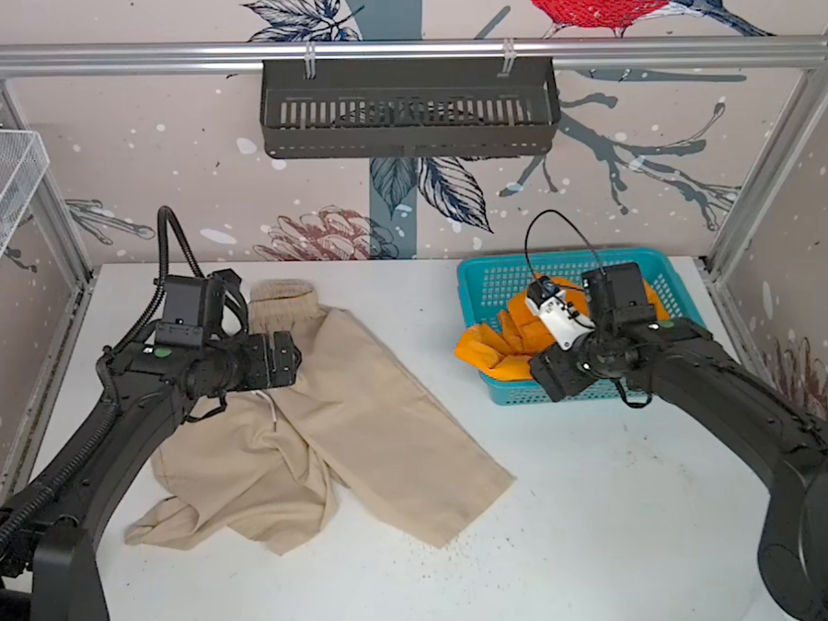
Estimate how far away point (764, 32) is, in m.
0.95
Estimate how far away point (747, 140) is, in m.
1.07
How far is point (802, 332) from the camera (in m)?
1.03
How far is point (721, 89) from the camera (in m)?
1.00
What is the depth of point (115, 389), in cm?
58.6
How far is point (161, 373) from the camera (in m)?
0.61
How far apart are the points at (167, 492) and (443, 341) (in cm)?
49.0
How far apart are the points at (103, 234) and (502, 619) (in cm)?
91.7
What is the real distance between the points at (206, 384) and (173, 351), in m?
0.05
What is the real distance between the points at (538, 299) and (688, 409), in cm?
26.4
